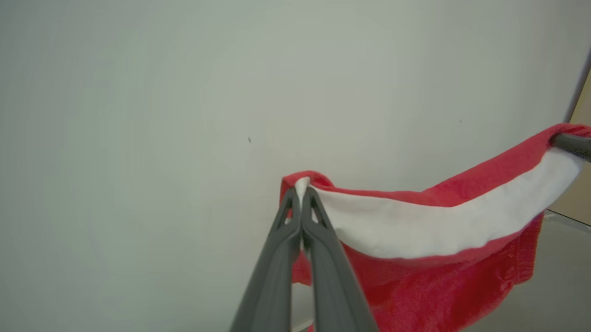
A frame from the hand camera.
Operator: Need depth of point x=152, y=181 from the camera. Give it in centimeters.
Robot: 34.8
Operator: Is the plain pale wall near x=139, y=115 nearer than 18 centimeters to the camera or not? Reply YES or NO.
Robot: NO
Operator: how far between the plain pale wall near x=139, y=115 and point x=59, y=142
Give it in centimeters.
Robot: 10.8
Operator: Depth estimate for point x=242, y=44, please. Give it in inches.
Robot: 13.1
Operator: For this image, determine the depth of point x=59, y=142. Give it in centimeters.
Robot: 29.4
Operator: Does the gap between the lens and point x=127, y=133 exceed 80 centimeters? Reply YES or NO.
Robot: NO
